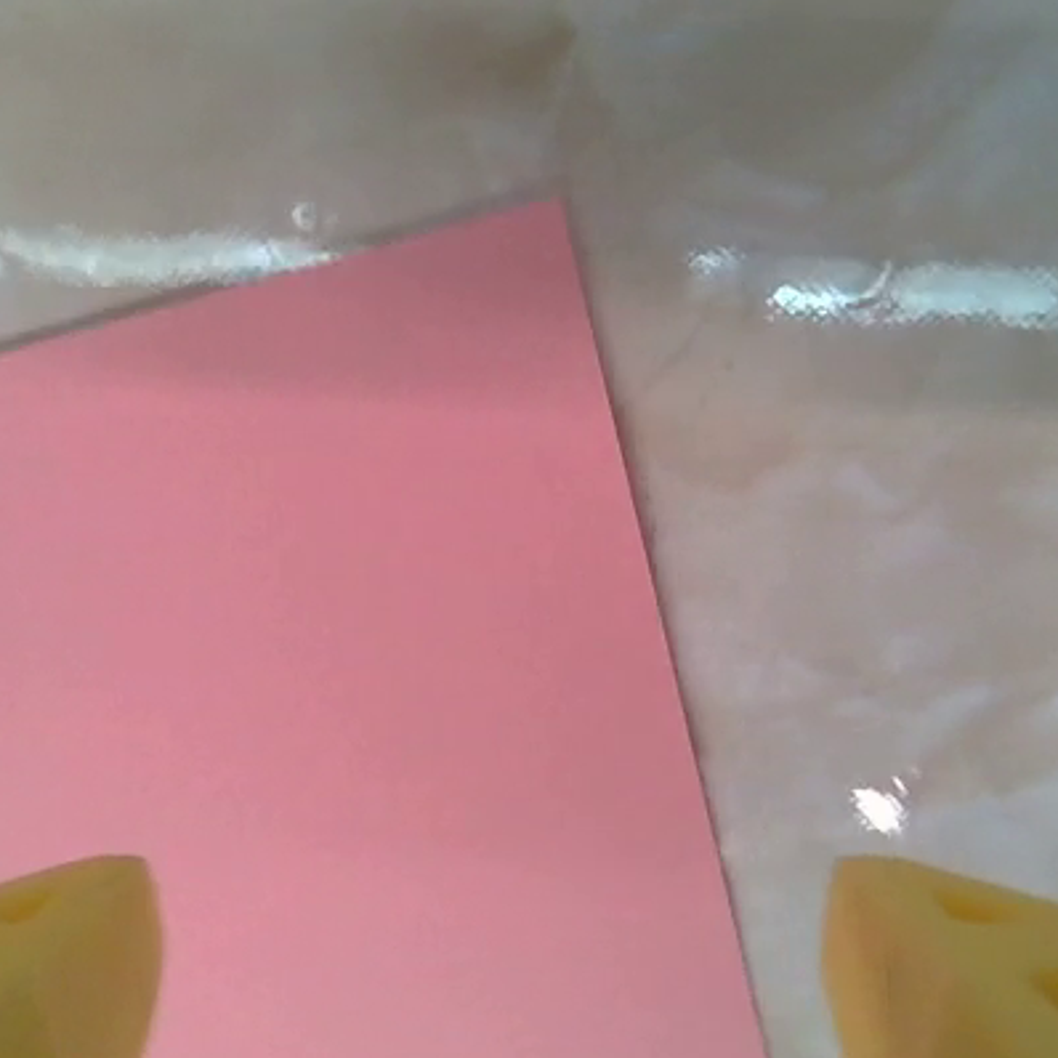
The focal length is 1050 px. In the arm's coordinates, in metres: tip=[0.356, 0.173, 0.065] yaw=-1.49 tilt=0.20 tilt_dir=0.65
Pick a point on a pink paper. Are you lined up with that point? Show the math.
Pink paper: pixel (253, 586)
Spot straight below the gripper: (535, 650)
Gap right in the image ≈ -0.039 m
Gap up in the image ≈ 0.008 m
Image right, in the arm's axes = (cos(yaw), sin(yaw)) = (cos(-1.49), sin(-1.49)) = (0.081, -0.997)
Image up, in the arm's axes = (-sin(yaw), cos(yaw)) = (0.997, 0.081)
Move = gap right × image right + gap up × image up = -0.039 × (0.081, -0.997) + 0.008 × (0.997, 0.081) = (0.005, 0.040) m
Target = tip + move = (0.356, 0.173) + (0.005, 0.040) = (0.361, 0.213) m
Length of the move = √(0.005² + 0.040²) = 0.040 m
Lined up (within 0.02 m)? 0.040 ≥ 0.02, so no
